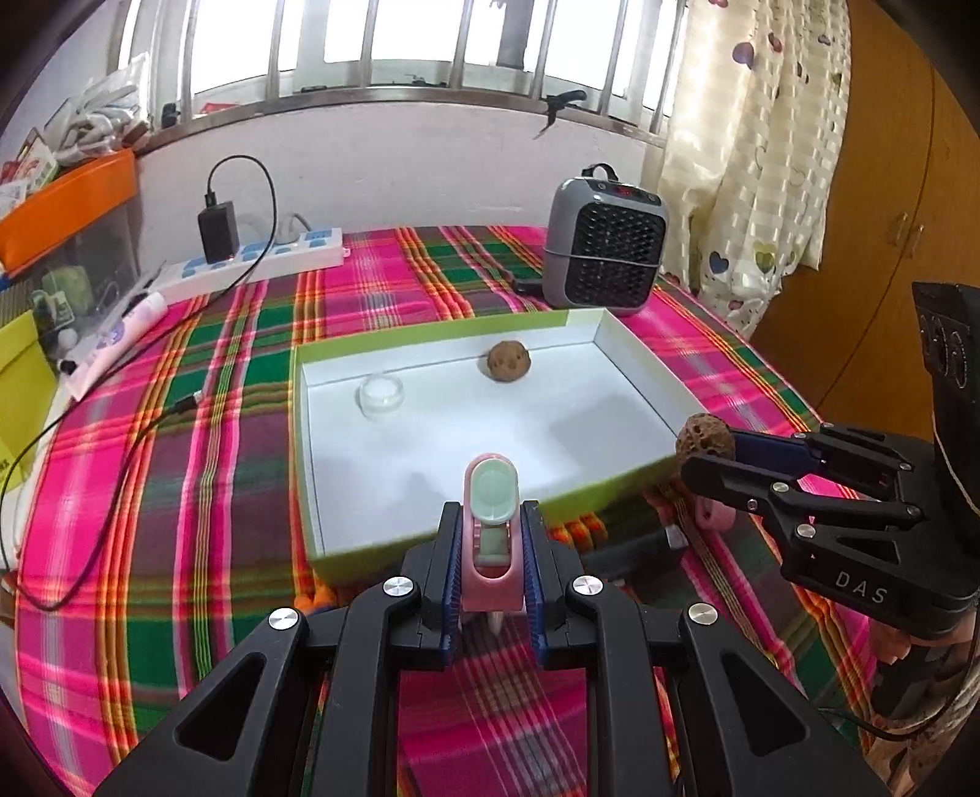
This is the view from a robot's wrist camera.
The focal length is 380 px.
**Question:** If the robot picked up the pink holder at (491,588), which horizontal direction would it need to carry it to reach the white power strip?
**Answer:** left

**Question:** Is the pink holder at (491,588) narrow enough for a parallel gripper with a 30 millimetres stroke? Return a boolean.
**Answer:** true

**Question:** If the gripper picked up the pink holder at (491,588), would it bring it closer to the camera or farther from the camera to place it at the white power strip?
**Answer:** farther

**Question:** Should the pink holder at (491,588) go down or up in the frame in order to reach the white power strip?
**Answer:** up

